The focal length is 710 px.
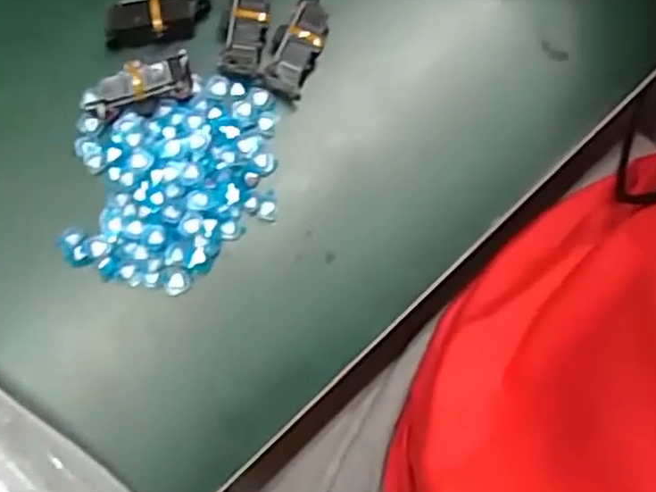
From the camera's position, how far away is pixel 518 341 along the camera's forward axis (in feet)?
1.355

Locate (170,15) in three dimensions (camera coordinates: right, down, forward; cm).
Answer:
(-8.1, -11.7, 34.6)

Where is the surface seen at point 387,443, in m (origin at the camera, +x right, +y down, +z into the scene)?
(0.036, 0.129, 0.485)

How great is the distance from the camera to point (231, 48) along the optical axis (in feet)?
1.147

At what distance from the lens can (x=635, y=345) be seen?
312 millimetres

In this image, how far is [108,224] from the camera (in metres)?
0.339

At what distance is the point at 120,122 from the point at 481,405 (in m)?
0.240

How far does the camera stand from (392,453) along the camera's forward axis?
0.483m

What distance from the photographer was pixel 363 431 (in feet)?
1.623

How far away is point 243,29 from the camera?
0.348m

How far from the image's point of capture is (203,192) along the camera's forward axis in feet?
1.117

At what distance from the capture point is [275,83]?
14.15 inches

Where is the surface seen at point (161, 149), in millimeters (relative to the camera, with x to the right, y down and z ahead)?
(-84, -48, 342)
